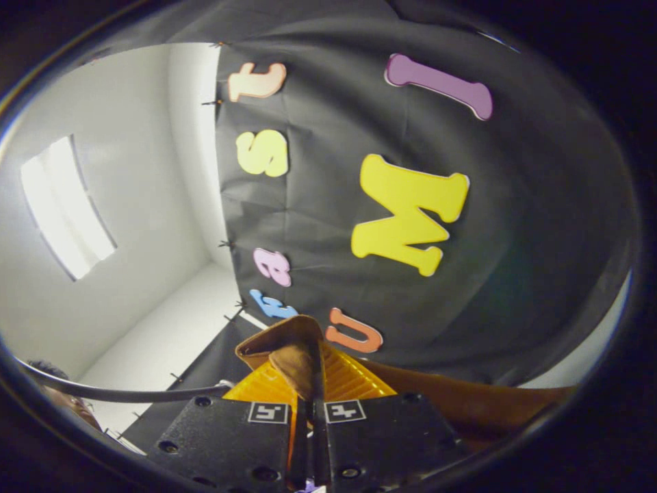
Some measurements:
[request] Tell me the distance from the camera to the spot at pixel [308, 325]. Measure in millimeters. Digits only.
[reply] 138
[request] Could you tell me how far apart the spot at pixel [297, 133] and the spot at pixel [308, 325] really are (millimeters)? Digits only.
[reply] 657
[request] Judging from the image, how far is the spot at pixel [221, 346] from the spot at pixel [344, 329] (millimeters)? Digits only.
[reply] 776
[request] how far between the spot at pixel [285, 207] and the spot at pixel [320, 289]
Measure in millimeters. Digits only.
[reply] 382
